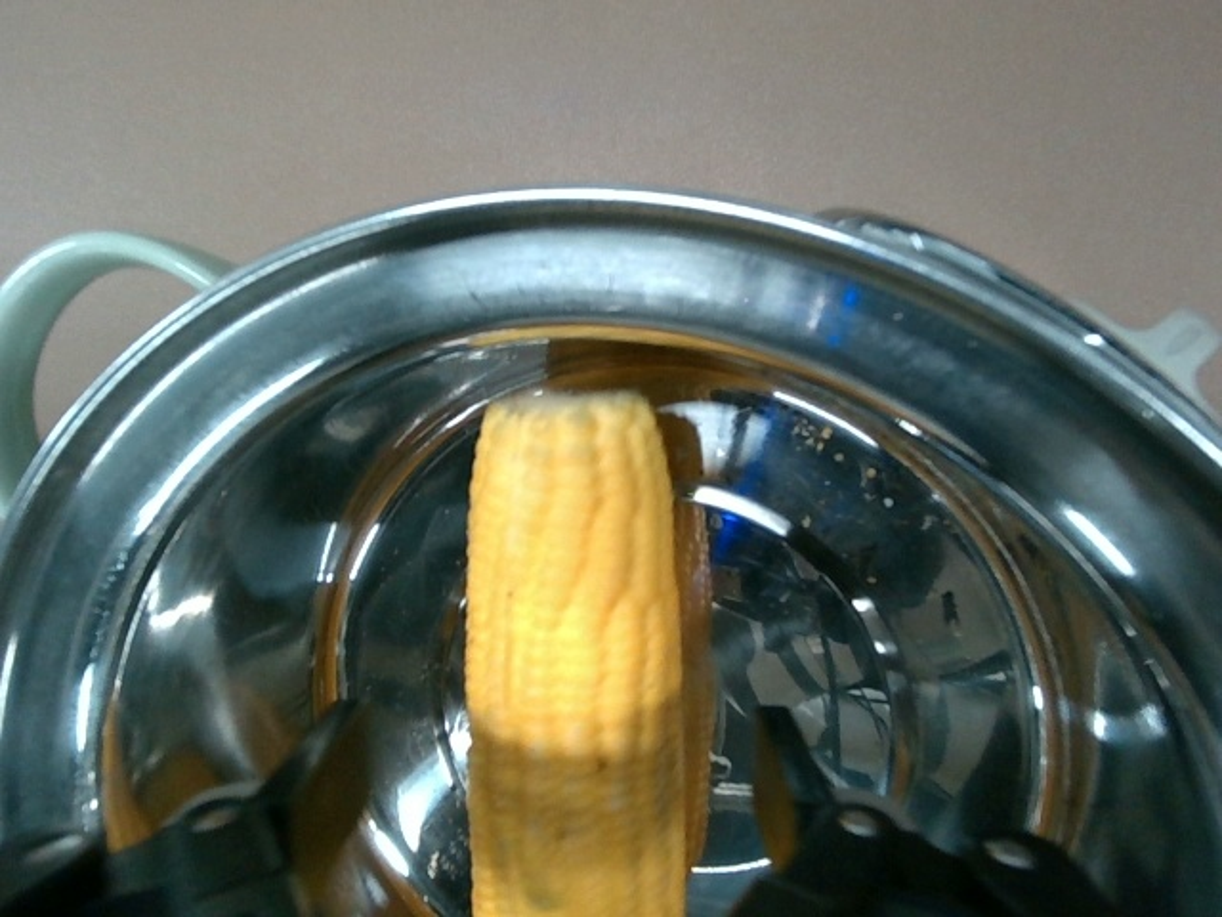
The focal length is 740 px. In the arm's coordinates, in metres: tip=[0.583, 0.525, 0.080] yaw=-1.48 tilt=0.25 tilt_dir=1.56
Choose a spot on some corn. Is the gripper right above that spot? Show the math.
Corn: pixel (573, 853)
Where the gripper would land: (567, 730)
Error right in the image ≈ 0.010 m
Error up in the image ≈ -0.010 m
Image right, in the arm's axes = (cos(yaw), sin(yaw)) = (cos(-1.48), sin(-1.48)) = (0.091, -0.996)
Image up, in the arm's axes = (-sin(yaw), cos(yaw)) = (0.996, 0.091)
Move = error right × image right + error up × image up = 0.010 × (0.091, -0.996) + (-0.010) × (0.996, 0.091) = (-0.009, -0.011) m
Target = tip + move = (0.583, 0.525) + (-0.009, -0.011) = (0.574, 0.514) m
Length of the move = √((-0.009)² + (-0.011)²) = 0.014 m
Lined up (within 0.02 m)? 0.014 < 0.02, so yes
